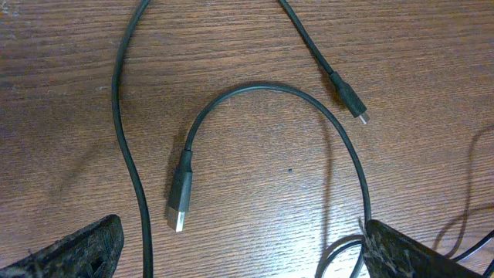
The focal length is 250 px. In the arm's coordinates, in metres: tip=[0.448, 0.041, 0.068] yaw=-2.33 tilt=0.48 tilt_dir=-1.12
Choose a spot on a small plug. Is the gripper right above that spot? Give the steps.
Small plug: at (179, 199)
Spot straight below the gripper: (224, 191)
Gap right in the picture ≈ -0.029 m
Gap up in the picture ≈ -0.003 m
Picture right, in the arm's axes = (cos(yaw), sin(yaw)) = (cos(-2.33), sin(-2.33)) = (-0.688, -0.725)
Picture up, in the arm's axes = (-sin(yaw), cos(yaw)) = (0.725, -0.688)
Move = gap right * picture right + gap up * picture up = -0.029 * (-0.688, -0.725) + (-0.003) * (0.725, -0.688) = (0.018, 0.023) m
Goal = tip + move = (0.448, 0.041) + (0.018, 0.023) = (0.466, 0.064) m
Length of the move = sqrt(0.018^2 + 0.023^2) = 0.029 m
Lined up (within 0.02 m)? 0.029 >= 0.02, so no
